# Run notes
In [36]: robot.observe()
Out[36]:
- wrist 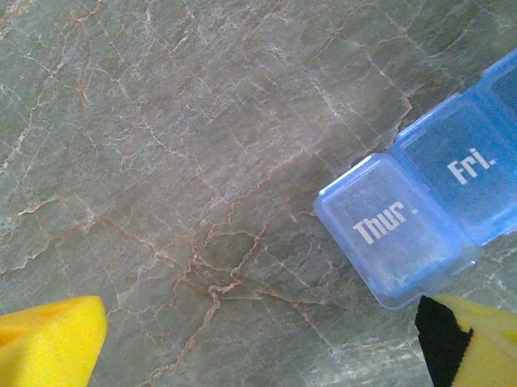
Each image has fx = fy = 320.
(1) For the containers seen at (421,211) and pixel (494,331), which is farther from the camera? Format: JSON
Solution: {"result": "containers seen at (421,211)"}
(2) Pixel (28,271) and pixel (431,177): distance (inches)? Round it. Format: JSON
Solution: {"result_in": 7}
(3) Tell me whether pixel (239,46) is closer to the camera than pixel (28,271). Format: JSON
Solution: {"result": true}
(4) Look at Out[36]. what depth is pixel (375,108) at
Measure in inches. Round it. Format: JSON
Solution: {"result_in": 5}
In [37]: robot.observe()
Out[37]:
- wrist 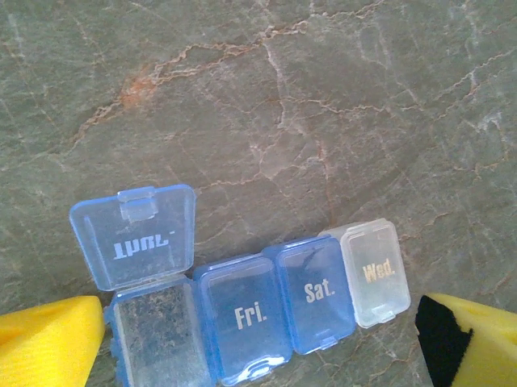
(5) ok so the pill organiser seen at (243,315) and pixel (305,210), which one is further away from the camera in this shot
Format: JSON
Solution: {"result": "pixel (305,210)"}
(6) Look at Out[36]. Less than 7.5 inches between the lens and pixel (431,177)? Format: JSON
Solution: {"result": true}
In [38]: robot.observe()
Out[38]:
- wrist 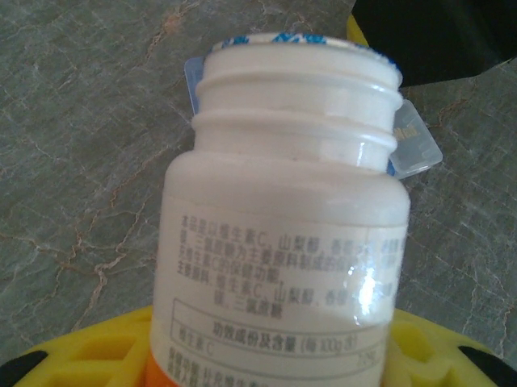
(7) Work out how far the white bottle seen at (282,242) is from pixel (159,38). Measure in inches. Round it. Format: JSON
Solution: {"result_in": 7}
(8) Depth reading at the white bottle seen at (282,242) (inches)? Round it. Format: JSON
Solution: {"result_in": 2}
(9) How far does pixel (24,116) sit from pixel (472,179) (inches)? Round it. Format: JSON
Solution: {"result_in": 10}
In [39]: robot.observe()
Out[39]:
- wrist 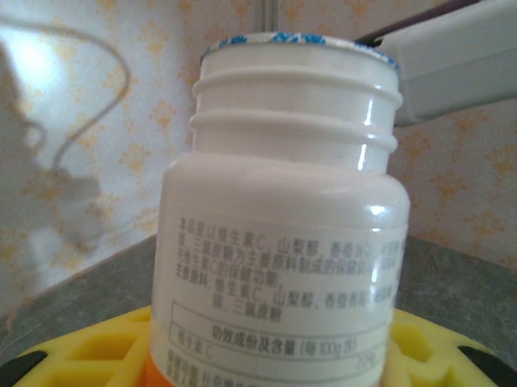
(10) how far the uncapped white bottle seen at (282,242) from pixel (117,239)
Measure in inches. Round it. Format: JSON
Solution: {"result_in": 23}
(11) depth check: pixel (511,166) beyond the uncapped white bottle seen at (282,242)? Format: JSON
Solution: {"result": true}
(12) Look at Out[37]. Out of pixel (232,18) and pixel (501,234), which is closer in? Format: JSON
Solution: {"result": "pixel (232,18)"}
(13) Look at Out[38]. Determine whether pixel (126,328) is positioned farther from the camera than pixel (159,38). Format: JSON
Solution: {"result": false}
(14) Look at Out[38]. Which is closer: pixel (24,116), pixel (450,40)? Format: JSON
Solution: {"result": "pixel (450,40)"}
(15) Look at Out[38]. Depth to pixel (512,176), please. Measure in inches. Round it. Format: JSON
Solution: {"result_in": 7}
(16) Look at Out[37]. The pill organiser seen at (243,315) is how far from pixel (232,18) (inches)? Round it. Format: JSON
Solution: {"result_in": 5}
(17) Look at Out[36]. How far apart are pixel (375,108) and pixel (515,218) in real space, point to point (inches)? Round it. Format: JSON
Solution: {"result_in": 2}
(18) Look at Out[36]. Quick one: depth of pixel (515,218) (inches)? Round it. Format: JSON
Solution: {"result_in": 4}
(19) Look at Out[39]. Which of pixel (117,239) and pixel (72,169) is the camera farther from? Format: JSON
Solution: {"result": "pixel (117,239)"}
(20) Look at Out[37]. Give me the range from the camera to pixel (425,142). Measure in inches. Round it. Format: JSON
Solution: {"result_in": 7}
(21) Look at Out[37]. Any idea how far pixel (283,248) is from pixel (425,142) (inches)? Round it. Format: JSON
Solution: {"result_in": 4}
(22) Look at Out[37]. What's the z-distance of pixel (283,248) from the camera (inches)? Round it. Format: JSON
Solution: {"result_in": 5}
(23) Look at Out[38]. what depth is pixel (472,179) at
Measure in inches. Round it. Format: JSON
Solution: {"result_in": 7}
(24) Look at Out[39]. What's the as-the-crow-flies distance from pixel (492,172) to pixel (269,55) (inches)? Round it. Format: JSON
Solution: {"result_in": 25}
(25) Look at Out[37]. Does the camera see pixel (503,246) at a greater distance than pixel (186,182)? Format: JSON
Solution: {"result": true}
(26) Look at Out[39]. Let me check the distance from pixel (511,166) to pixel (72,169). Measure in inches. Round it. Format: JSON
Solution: {"result_in": 27}
